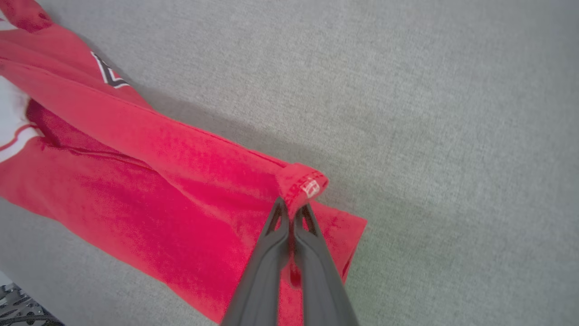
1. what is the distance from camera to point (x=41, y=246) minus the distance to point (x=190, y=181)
1.8 in
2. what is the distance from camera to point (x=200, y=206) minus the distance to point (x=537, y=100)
-1.0 in
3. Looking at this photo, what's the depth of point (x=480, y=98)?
7.1 in
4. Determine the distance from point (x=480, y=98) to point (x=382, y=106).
3.3 in
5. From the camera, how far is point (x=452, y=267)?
6.1 in
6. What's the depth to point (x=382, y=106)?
7.2 in
